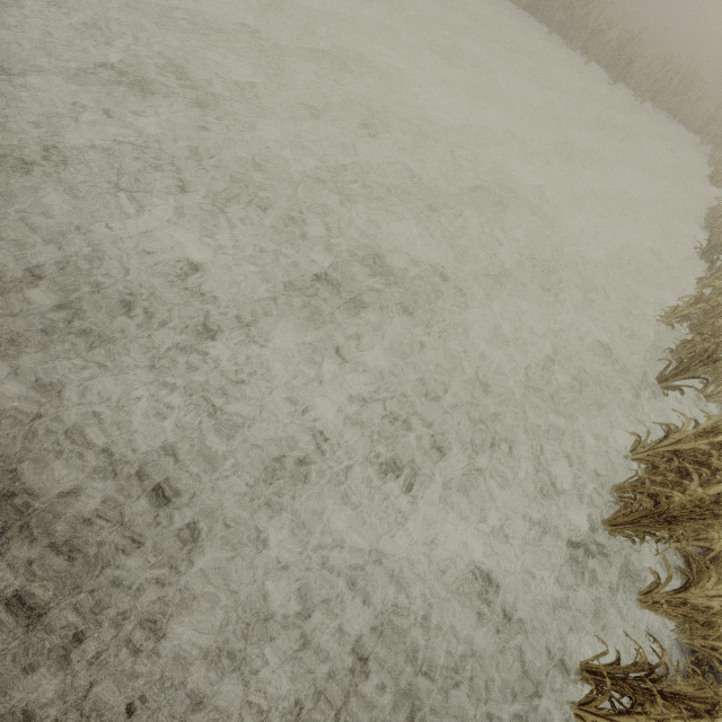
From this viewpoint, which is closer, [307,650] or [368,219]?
[307,650]

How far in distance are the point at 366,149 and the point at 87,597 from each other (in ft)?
27.4

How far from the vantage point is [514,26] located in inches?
678

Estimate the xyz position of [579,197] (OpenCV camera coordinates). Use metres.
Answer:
(6.43, -4.80, 10.64)

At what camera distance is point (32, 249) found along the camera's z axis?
4.09 m

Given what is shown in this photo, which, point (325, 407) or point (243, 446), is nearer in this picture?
point (243, 446)

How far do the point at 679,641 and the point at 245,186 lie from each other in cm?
865

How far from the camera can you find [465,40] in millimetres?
14422

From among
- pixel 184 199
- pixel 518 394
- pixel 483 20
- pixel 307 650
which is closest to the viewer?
pixel 307 650

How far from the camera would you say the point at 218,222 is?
5.27 meters

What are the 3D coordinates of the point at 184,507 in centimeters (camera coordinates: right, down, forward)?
(-168, 139, 345)

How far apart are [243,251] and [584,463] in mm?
6020

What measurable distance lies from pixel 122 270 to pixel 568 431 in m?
6.71

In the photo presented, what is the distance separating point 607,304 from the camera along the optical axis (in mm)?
8148

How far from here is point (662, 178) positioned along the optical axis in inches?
559

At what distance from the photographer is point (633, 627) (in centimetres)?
445

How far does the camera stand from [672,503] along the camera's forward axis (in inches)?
165

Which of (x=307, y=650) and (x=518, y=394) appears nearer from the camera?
(x=307, y=650)

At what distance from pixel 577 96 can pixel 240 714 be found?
2177 centimetres

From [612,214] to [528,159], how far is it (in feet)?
9.91

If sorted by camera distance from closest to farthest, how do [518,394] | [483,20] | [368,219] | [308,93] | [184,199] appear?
[184,199] → [518,394] → [368,219] → [308,93] → [483,20]

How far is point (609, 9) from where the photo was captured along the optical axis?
24.9m

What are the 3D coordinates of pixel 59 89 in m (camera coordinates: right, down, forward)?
(-4.50, -4.04, 5.38)
